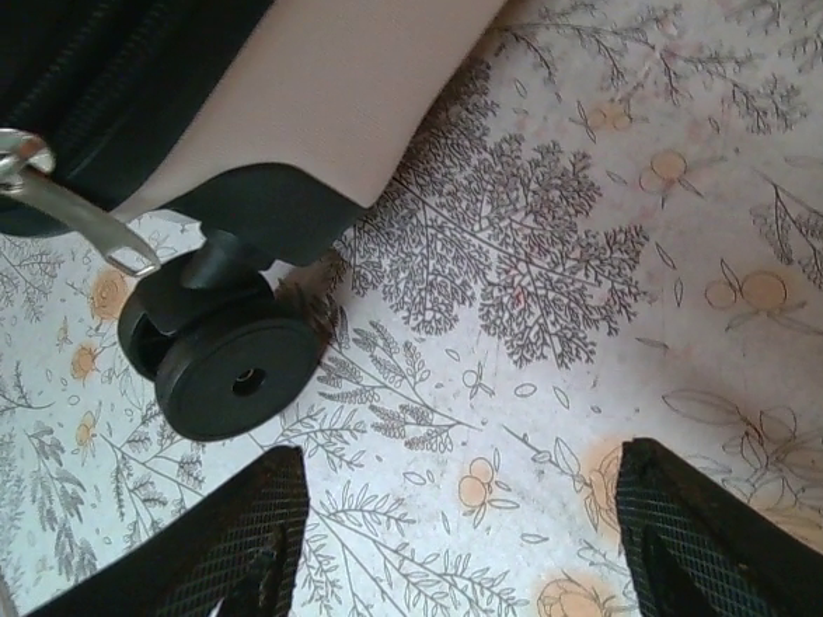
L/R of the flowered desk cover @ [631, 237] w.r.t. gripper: right
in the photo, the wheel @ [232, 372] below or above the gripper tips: above
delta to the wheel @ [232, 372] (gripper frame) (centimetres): left 7.7 / down 3.8 / forward 8.0
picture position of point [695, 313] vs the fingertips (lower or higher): higher
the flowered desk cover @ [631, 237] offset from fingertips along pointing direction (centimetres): 8.8
